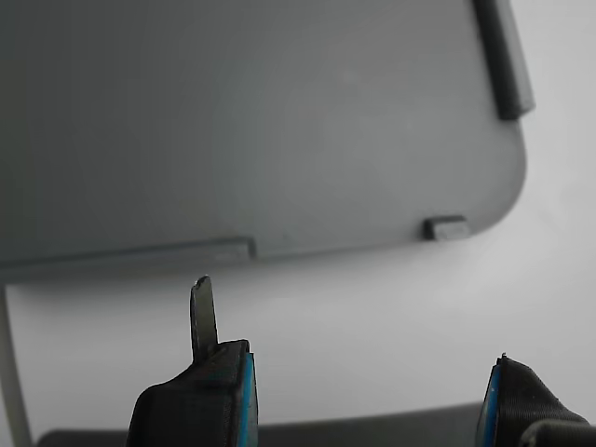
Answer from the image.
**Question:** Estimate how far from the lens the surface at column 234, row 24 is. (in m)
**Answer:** 0.24

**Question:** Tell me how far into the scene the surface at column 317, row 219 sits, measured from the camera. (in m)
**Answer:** 0.23

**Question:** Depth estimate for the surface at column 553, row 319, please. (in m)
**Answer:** 0.28

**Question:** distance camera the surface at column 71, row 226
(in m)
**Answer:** 0.23

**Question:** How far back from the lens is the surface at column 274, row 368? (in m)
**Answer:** 0.28

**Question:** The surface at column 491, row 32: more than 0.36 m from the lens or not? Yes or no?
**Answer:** no

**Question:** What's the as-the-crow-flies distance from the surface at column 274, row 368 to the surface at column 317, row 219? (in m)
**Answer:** 0.09

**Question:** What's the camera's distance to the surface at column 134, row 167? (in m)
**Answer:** 0.23

